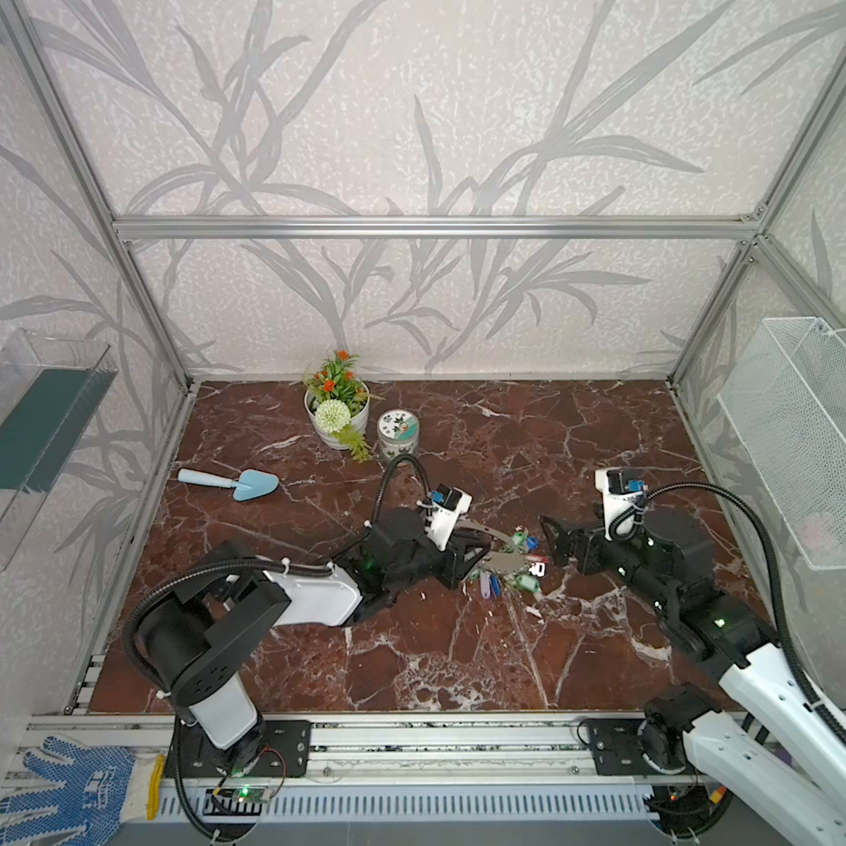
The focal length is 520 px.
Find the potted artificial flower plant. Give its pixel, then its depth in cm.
(335, 400), 98.9 cm
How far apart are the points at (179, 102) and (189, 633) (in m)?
0.803
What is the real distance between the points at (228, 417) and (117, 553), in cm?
35.2
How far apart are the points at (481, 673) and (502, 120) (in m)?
0.897
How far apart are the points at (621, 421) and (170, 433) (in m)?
1.028
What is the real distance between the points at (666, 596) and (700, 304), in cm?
79.0
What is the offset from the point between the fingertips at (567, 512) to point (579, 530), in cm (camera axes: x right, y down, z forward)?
-1.4, 0.8, -9.6
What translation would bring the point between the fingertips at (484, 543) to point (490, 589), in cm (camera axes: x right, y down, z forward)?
1.6, 8.8, 4.5
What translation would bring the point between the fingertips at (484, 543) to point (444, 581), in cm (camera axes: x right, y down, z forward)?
-7.0, 4.0, -6.8
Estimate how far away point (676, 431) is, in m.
1.152
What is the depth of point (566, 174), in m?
0.922
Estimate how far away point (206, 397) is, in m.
1.214
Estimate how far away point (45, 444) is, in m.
0.644
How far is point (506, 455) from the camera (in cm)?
110.2
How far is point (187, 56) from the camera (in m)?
0.781
